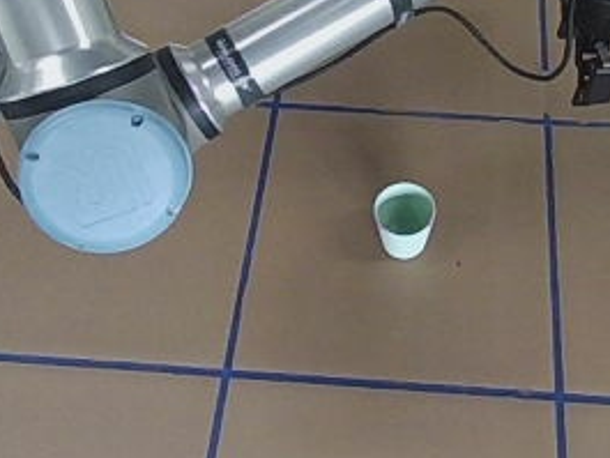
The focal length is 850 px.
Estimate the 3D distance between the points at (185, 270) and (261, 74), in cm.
42.4
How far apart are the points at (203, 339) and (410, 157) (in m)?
0.372
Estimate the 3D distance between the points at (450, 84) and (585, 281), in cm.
35.9
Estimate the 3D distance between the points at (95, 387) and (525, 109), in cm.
69.1
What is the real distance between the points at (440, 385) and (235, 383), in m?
0.245
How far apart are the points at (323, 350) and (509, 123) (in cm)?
42.7
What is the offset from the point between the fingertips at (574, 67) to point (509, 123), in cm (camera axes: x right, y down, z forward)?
-3.3, 5.8, 27.4
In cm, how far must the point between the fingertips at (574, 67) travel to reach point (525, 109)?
29.7
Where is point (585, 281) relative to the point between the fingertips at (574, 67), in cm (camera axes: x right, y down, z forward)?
4.4, 26.4, 13.2
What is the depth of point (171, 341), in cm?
104.2
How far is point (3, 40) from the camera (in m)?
0.604
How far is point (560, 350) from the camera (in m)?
1.037
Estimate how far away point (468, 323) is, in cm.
105.8
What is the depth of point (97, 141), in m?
0.590
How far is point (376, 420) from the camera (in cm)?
98.9
